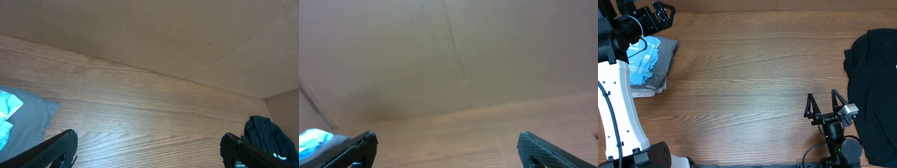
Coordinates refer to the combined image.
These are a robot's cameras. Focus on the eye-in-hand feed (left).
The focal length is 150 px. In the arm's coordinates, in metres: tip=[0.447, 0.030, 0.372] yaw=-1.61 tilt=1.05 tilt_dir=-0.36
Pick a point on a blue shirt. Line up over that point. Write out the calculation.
Blue shirt: pixel (7, 111)
Spot straight below the gripper: (78, 160)
Gap right in the picture ≈ -0.160 m
Gap up in the picture ≈ 0.082 m
Picture right, in the arm's axes = (cos(yaw), sin(yaw)) = (cos(-1.61), sin(-1.61)) = (-0.039, -0.999)
Picture up, in the arm's axes = (-sin(yaw), cos(yaw)) = (0.999, -0.039)
Move = gap right * picture right + gap up * picture up = -0.160 * (-0.039, -0.999) + 0.082 * (0.999, -0.039) = (0.088, 0.157) m
Target = tip + move = (0.447, 0.030) + (0.088, 0.157) = (0.535, 0.187) m
Length of the move = sqrt(0.088^2 + 0.157^2) = 0.180 m
Already lined up (within 0.02 m)? 0.180 >= 0.02, so no
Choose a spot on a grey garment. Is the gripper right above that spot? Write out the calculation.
Grey garment: pixel (26, 122)
Spot straight below the gripper: (78, 160)
Gap right in the picture ≈ -0.126 m
Gap up in the picture ≈ 0.065 m
Picture right, in the arm's axes = (cos(yaw), sin(yaw)) = (cos(-1.61), sin(-1.61)) = (-0.039, -0.999)
Picture up, in the arm's axes = (-sin(yaw), cos(yaw)) = (0.999, -0.039)
Move = gap right * picture right + gap up * picture up = -0.126 * (-0.039, -0.999) + 0.065 * (0.999, -0.039) = (0.070, 0.123) m
Target = tip + move = (0.447, 0.030) + (0.070, 0.123) = (0.517, 0.153) m
Length of the move = sqrt(0.070^2 + 0.123^2) = 0.142 m
Lined up (within 0.02 m)? 0.142 >= 0.02, so no
